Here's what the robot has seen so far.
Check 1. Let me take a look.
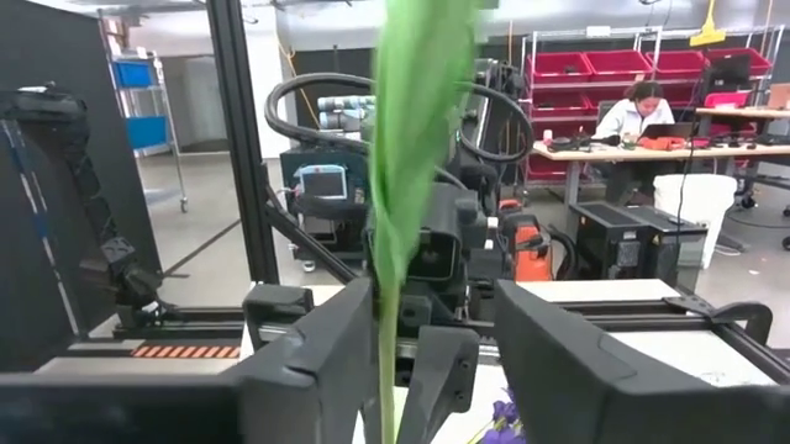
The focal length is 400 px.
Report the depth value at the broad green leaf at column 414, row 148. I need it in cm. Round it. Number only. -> 11
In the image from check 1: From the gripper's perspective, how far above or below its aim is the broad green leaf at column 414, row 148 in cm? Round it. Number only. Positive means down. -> -4
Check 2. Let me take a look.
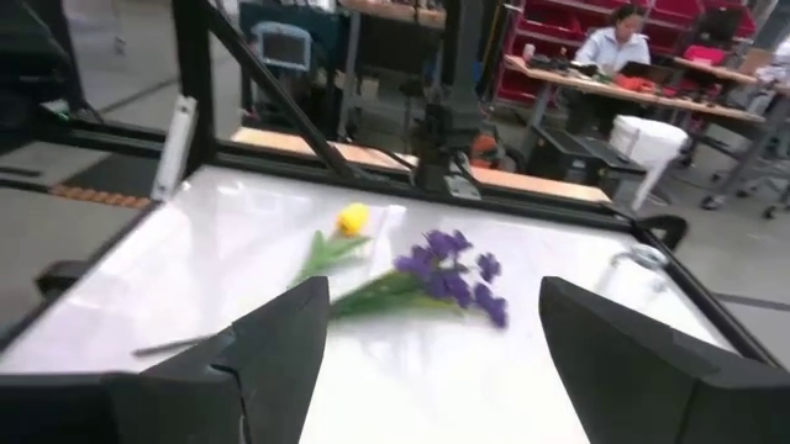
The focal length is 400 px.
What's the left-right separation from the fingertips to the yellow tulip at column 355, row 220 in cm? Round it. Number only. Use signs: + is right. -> -7
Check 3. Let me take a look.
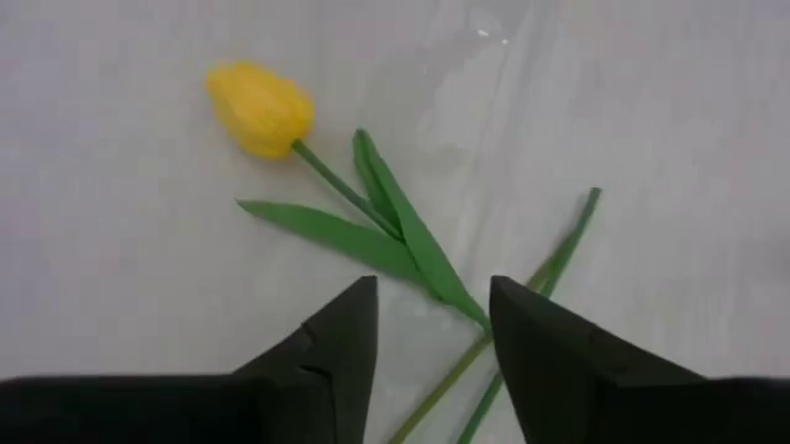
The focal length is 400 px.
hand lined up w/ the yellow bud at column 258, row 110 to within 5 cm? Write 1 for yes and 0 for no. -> 0
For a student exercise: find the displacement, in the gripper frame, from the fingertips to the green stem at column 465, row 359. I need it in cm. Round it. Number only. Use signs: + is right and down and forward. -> (+2, +7, +6)
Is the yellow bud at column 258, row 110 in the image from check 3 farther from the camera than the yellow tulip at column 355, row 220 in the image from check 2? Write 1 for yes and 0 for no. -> 0
